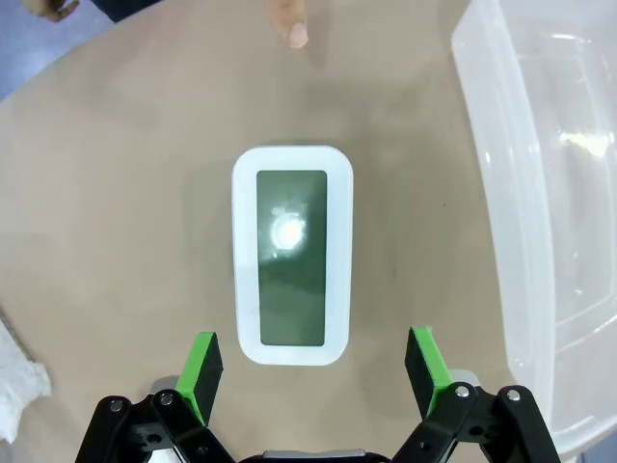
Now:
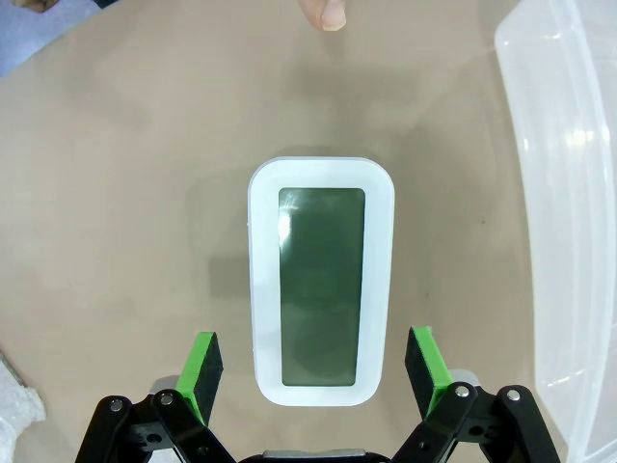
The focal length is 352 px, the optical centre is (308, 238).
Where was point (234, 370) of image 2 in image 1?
[224, 340]
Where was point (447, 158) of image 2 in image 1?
[409, 149]
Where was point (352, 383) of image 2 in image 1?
[322, 343]
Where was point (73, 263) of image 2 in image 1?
[85, 244]
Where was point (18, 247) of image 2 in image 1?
[36, 231]
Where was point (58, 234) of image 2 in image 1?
[72, 219]
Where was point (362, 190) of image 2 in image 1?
[324, 172]
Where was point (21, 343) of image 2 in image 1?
[33, 321]
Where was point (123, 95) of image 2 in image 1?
[132, 100]
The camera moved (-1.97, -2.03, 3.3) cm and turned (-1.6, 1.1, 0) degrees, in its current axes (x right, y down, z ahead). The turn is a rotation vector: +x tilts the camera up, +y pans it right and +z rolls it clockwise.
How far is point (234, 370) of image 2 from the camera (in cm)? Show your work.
Match in image 1: (224, 340)
Lens distortion: too large to triangulate
Depth by eye ≈ 23.3 cm
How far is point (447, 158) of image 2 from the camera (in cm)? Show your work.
Match in image 1: (409, 149)
Lens distortion: too large to triangulate
Depth by eye ≈ 20.3 cm
